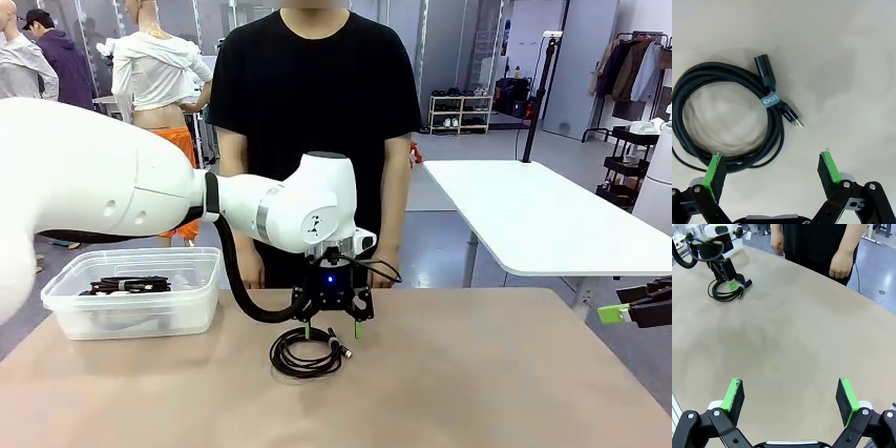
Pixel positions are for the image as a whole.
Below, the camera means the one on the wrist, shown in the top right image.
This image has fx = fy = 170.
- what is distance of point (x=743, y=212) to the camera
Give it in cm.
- 25.3cm
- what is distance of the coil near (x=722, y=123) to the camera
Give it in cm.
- 18.7cm
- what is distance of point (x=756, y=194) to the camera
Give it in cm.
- 23.7cm
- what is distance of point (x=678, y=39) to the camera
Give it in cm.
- 14.5cm
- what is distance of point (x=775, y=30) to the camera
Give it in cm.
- 15.6cm
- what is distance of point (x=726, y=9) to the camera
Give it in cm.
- 14.2cm
